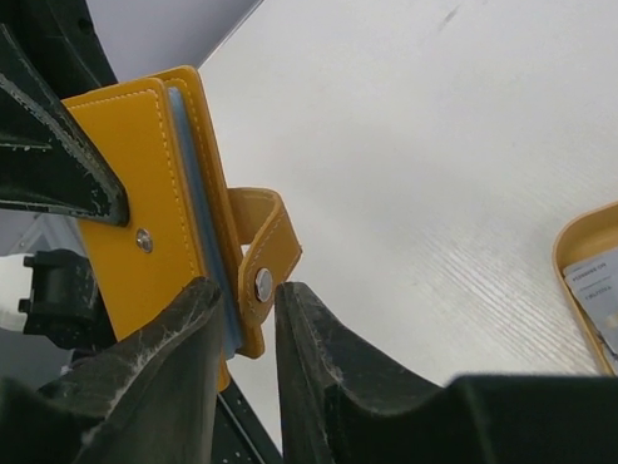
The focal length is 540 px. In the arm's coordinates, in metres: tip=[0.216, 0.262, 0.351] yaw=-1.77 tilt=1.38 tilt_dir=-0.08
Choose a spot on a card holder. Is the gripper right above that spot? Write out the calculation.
Card holder: at (144, 121)
Where the gripper would land: (487, 421)
Offset right in the picture: about -0.023 m
Offset up in the picture: about 0.050 m
Picture right, in the arm's axes = (cos(yaw), sin(yaw)) = (cos(-1.77), sin(-1.77)) = (-0.198, -0.980)
Picture up, in the arm's axes = (-sin(yaw), cos(yaw)) = (0.980, -0.198)
Move = offset right * picture right + offset up * picture up = -0.023 * (-0.198, -0.980) + 0.050 * (0.980, -0.198) = (0.054, 0.013) m
Target = tip + move = (0.216, 0.262) + (0.054, 0.013) = (0.270, 0.275) m
Length of the move = sqrt(0.054^2 + 0.013^2) = 0.056 m
Lined up (within 0.02 m)? 0.056 >= 0.02, so no
